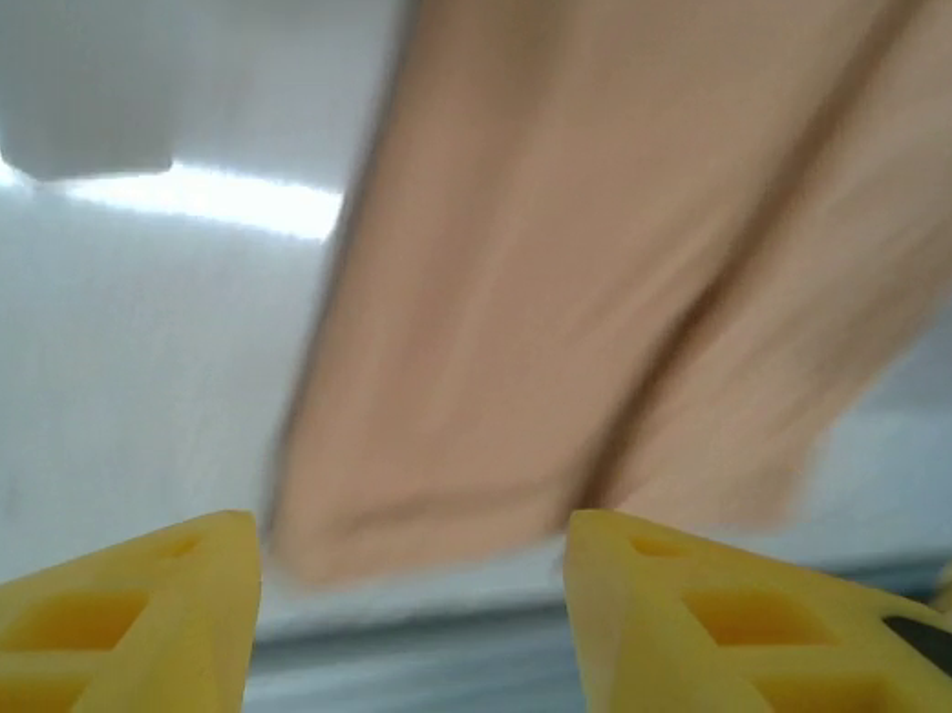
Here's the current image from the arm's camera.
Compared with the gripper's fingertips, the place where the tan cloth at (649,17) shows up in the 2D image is higher.
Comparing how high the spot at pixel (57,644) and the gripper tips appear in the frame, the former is lower.
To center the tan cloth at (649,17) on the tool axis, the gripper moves 4.6 centimetres right and 5.7 centimetres up.
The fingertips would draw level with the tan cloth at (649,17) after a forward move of 7.8 centimetres.
